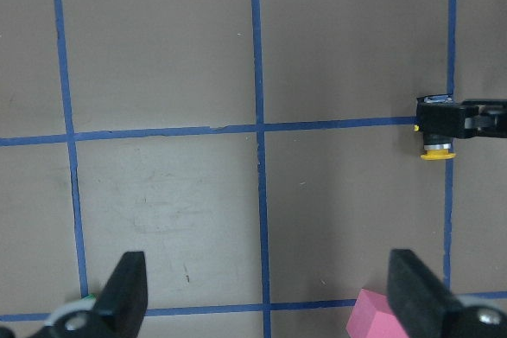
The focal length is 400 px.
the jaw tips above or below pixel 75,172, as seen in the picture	below
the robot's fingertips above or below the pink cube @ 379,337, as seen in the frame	above
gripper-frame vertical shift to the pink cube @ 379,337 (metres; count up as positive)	-0.23
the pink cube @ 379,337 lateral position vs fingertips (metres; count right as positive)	+0.15
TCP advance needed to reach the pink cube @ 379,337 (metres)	0.28
